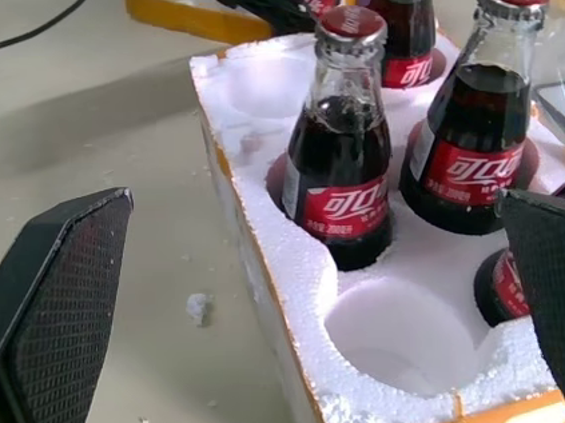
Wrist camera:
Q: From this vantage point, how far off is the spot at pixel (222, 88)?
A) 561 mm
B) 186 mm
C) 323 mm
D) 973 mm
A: C)
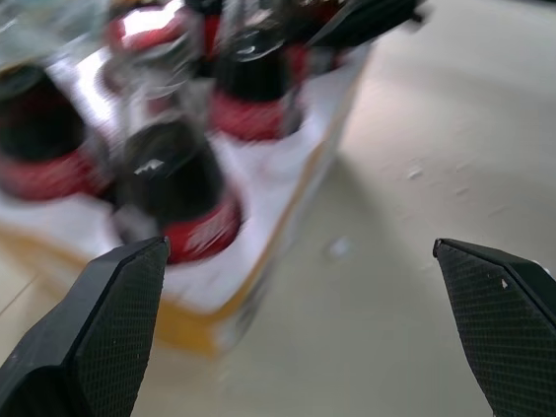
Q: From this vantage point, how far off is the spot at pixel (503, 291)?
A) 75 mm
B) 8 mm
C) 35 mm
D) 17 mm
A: A)
